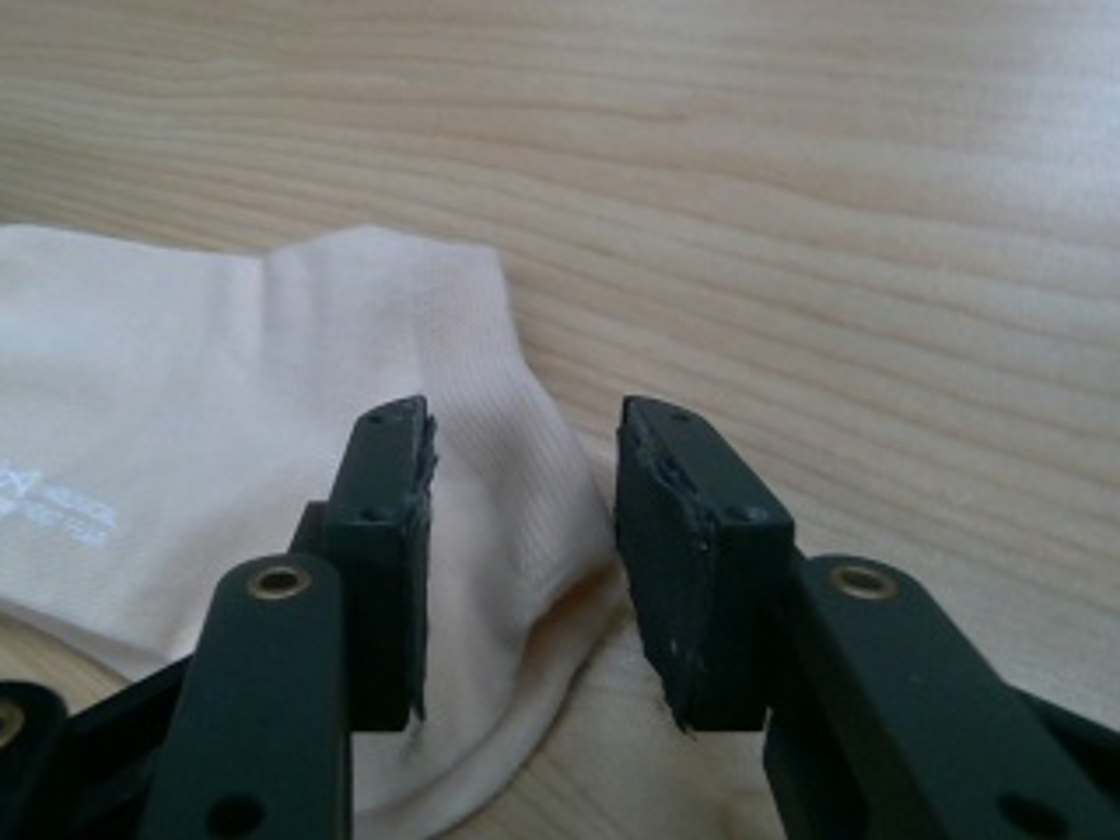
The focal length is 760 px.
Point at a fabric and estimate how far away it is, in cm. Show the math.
Position in the image: (54, 428)
Edge pixels: (93, 655), (330, 234)
Span in pixels = sqrt((330 - 93)^2 + (655 - 234)^2) = 483 px
Actual span: about 9.1 cm
Distance = focal length * actual span / span in pixels = 760 * 9.1 / 483 = 14.3 cm
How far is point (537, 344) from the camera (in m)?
0.148
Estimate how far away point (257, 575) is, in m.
0.070
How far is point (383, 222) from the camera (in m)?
0.180
